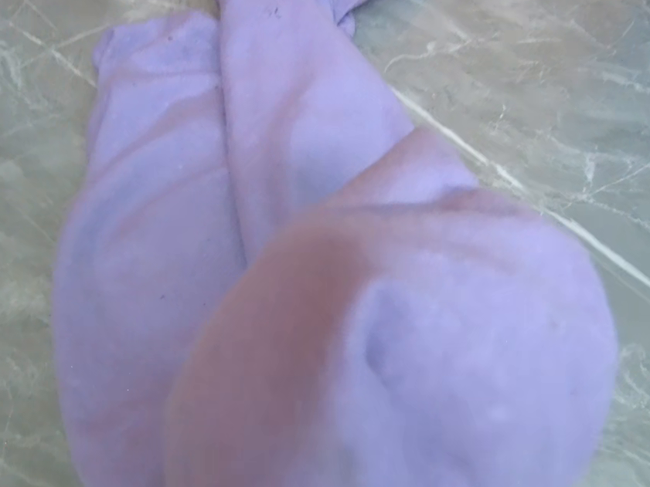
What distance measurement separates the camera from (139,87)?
28.1cm

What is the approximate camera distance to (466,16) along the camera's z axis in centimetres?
36.0

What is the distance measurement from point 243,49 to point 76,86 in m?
0.125

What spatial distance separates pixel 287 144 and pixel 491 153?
122mm

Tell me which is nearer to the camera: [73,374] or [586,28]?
[73,374]

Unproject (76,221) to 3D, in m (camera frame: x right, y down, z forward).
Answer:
(-0.114, -0.009, 0.240)

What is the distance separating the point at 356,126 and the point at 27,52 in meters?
0.236

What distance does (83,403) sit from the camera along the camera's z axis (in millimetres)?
204

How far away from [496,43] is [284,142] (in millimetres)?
182

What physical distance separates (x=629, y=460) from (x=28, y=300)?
27.8 cm

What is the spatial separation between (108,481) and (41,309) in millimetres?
103

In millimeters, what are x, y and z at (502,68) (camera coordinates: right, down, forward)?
(113, -104, 334)

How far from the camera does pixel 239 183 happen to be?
24.7cm

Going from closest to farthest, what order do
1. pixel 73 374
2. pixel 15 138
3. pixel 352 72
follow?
1. pixel 73 374
2. pixel 352 72
3. pixel 15 138

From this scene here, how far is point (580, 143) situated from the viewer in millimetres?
300

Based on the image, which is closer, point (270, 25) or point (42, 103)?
point (270, 25)

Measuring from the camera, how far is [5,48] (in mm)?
348

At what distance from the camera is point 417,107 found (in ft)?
1.038

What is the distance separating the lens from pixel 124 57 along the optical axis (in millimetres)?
303

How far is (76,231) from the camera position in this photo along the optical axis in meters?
0.238

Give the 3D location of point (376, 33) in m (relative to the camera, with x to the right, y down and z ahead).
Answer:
(0.034, -0.130, 0.352)

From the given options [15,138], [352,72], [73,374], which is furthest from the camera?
[15,138]
